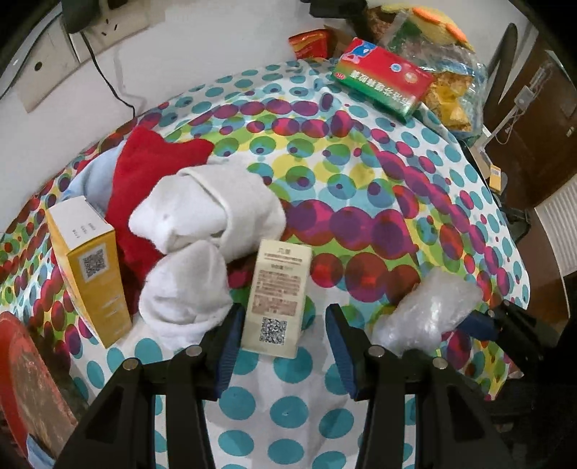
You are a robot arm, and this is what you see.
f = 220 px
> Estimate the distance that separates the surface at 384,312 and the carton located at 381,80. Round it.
~25 centimetres.
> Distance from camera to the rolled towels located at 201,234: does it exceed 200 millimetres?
No.
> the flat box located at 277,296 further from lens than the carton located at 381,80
No.
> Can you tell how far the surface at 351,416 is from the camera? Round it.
~11 centimetres.
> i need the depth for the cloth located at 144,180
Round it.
~11 centimetres.
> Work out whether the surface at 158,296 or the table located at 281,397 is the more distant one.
The table located at 281,397.
